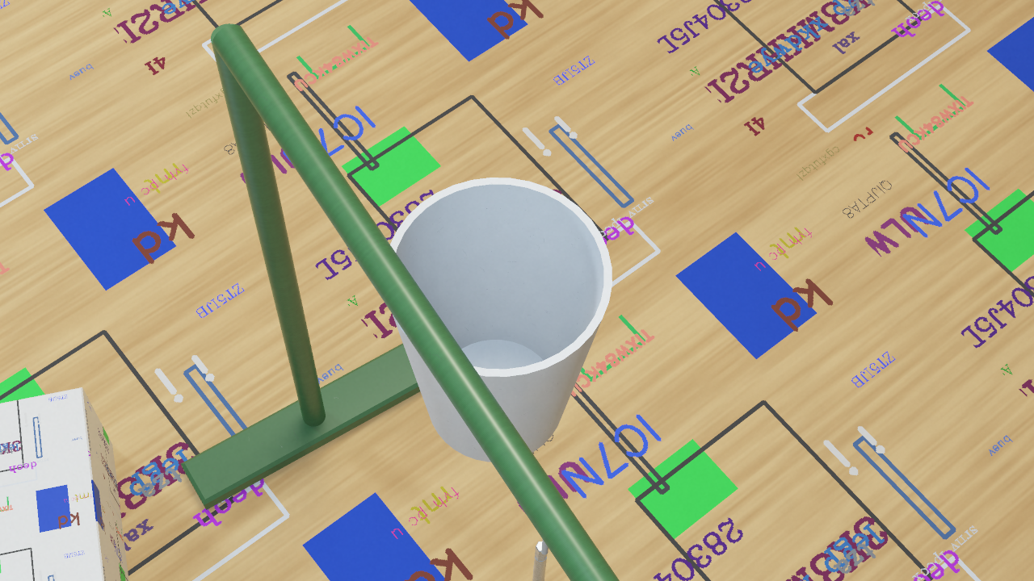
distance the cup @ (x=507, y=298) and pixel (x=212, y=502)
[a] 128 mm
[b] 204 mm
[c] 327 mm
[d] 80 mm
[c] 327 mm
Could you work out the distance between pixel (x=611, y=459) and pixel (x=597, y=340)?
[a] 48 mm
[b] 29 mm
[c] 79 mm
[d] 130 mm
[c] 79 mm
Identify whichever of pixel (x=597, y=340) and the cup @ (x=507, y=298) lies farther from the camera.
[a] the cup @ (x=507, y=298)
[b] pixel (x=597, y=340)
[b] pixel (x=597, y=340)
Given pixel (x=611, y=459) and pixel (x=985, y=37), return the one farther from the camera.
[a] pixel (x=611, y=459)
[b] pixel (x=985, y=37)
[b] pixel (x=985, y=37)
Say how far pixel (x=66, y=465) is from pixel (x=291, y=453).
[a] 277 mm
[b] 135 mm
[b] 135 mm
how far away is pixel (x=985, y=37) from pixel (x=65, y=512)
[a] 684 mm
[b] 4256 mm
[c] 2314 mm
[d] 1258 mm
[a] 684 mm
Less than 400 mm between the lens and pixel (x=66, y=465)?
[a] Yes
[b] No
[b] No
